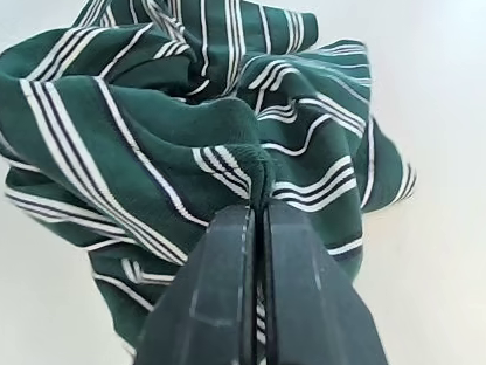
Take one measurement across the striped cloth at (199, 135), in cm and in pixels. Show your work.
Physical size ≈ 17.3 cm
Edges: (19, 207), (369, 69)
Apparent size = √((369 - 19)² + (207 - 69)²) = 376 px
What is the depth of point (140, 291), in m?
0.135
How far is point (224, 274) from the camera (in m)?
0.068
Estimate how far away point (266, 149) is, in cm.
13.1
